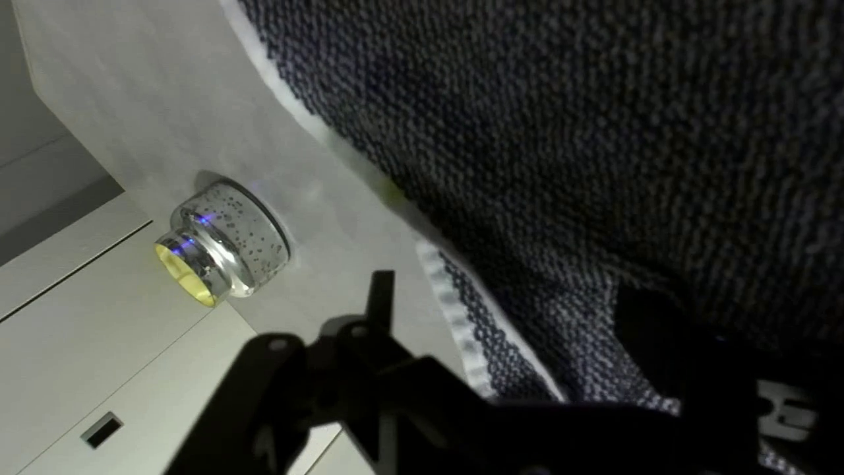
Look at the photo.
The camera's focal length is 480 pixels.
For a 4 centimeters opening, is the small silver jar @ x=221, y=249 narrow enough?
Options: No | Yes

No

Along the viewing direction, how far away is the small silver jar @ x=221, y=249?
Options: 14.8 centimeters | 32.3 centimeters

32.3 centimeters

